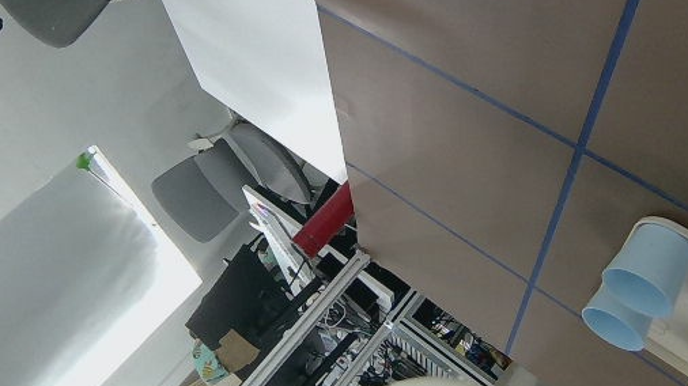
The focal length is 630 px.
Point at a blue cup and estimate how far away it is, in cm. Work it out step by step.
Location: (645, 276)
Endpoints: (631, 307), (664, 227)
Size in the image = sqrt((664 - 631)**2 + (307 - 227)**2) = 87 px
Actual size ~ 9.7 cm
Distance from the camera = focal length * actual size / size in the image = 630 * 9.7 / 87 = 70.2 cm
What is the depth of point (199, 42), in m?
1.567
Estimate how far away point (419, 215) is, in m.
1.133
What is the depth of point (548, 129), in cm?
71.7
